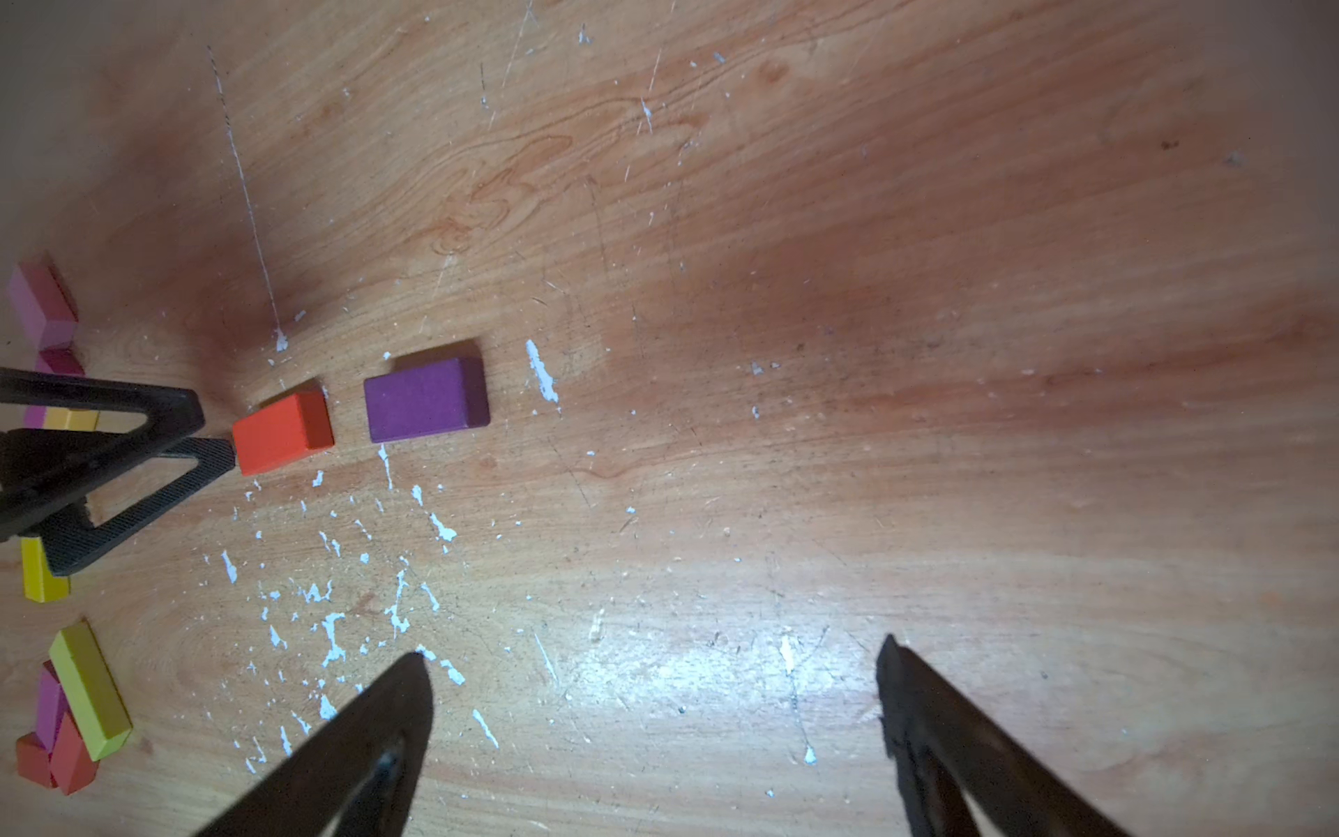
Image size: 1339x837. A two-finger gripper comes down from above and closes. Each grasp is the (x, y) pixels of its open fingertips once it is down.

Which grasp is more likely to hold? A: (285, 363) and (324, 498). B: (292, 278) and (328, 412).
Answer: A

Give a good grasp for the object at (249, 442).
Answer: [[277, 388], [297, 485]]

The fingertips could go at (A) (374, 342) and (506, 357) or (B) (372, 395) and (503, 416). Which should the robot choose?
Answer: B

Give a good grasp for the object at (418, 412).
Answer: [[425, 345], [440, 460]]

